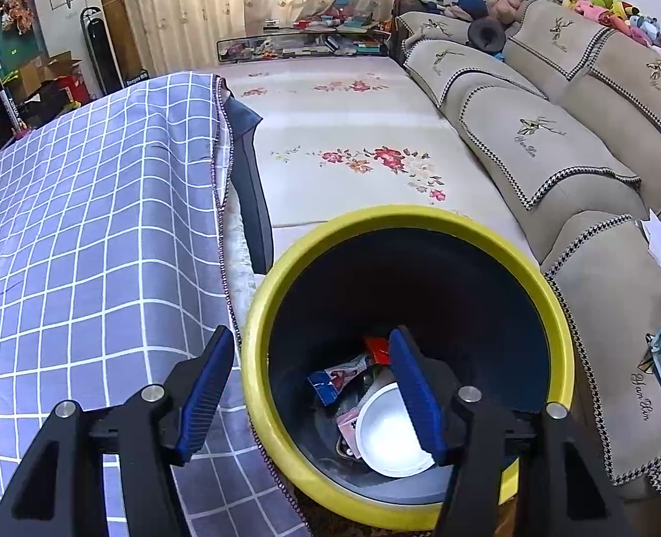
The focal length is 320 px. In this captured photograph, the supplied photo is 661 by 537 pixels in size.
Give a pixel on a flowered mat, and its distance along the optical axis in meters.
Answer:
[355, 135], 1.176 meters

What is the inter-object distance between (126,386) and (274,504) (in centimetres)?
9.9

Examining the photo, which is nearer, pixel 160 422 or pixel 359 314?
pixel 160 422

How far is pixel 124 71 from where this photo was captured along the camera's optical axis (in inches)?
65.87

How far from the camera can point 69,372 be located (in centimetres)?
11.5

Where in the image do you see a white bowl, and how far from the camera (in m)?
(390, 436), 0.276 m

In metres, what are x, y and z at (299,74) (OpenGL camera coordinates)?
(-0.169, 1.160, -1.619)

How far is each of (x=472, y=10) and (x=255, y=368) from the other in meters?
2.206

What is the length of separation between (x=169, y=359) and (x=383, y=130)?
127.0 cm

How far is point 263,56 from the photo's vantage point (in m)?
1.863

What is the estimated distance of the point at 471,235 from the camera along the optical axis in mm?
240

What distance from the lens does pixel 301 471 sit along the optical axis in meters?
0.138

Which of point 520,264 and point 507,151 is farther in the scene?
point 507,151

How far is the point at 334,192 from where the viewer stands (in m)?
0.961

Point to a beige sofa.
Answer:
(569, 125)

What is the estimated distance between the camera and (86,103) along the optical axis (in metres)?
1.490

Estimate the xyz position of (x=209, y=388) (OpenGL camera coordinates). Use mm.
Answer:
(-36, -37, -85)

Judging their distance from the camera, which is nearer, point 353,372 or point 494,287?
point 494,287

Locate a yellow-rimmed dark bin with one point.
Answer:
[258,329]

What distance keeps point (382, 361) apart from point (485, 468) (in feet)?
0.960

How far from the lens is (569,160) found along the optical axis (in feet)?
2.187
